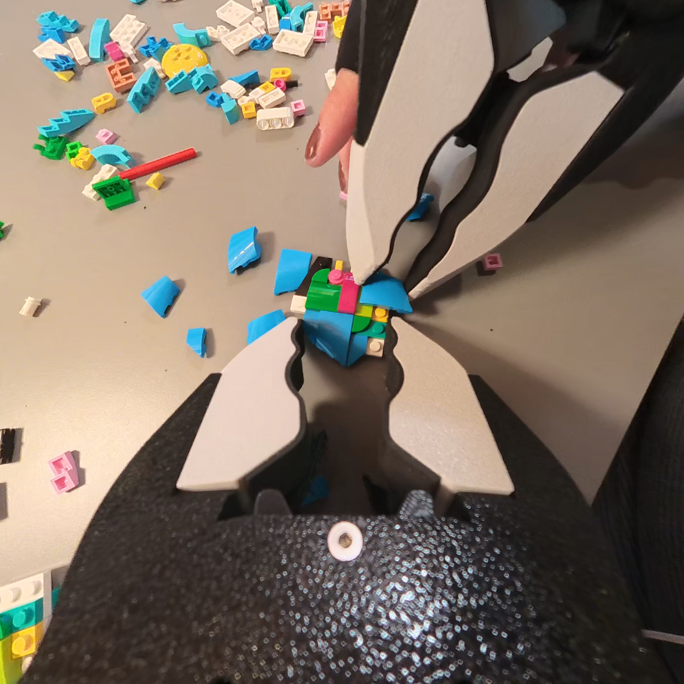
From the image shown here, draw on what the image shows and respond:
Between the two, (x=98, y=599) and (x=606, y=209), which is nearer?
(x=98, y=599)

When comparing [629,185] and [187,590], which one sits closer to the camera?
[187,590]

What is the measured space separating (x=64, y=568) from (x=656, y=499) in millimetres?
286

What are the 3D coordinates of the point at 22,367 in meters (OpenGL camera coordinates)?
(-0.163, -0.013, -0.147)

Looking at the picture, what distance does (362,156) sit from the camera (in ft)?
0.303

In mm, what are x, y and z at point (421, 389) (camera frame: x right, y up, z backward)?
(24, -15, -88)

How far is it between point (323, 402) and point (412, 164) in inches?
4.04

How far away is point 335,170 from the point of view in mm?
175

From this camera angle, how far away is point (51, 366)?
0.147 metres

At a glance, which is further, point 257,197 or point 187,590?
point 257,197

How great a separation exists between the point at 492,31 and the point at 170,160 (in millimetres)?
179

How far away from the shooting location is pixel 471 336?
0.144m

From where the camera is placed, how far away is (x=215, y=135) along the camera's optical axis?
0.186m

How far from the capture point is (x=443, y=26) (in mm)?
73

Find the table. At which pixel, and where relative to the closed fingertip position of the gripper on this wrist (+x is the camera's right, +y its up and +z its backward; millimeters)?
(222, 229), offset (-70, 56, -22)

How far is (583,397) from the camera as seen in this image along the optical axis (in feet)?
0.439

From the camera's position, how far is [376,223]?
0.348 feet

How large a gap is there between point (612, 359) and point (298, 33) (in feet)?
0.930
